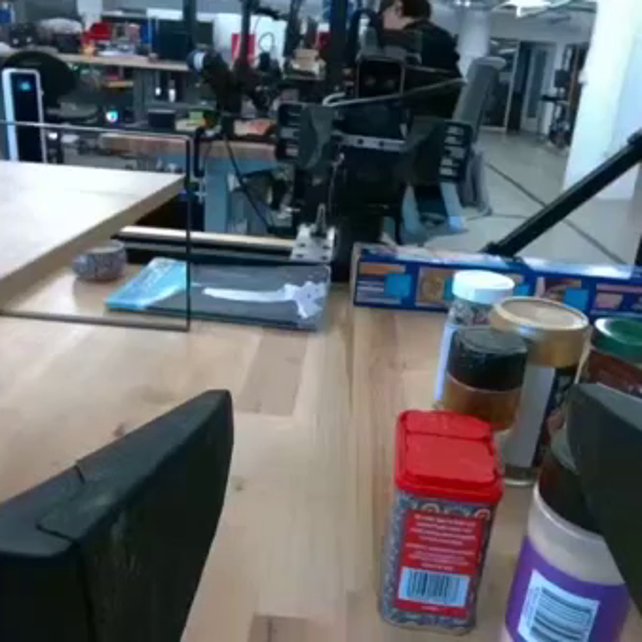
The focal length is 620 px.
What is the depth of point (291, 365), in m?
0.537
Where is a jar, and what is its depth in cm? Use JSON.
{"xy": [479, 287], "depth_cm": 40.4}
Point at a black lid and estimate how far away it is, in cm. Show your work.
Position in the image: (487, 356)
Opposite edges: (451, 351), (525, 366)
Apparent size = √((525 − 451)² + (366 − 351)²) = 76 px
Real size ≈ 4.1 cm
Depth = focal length × real size ÷ apparent size = 620 × 4.1 ÷ 76 = 33.4 cm
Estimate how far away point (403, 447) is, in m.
0.283
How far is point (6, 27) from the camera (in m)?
4.120
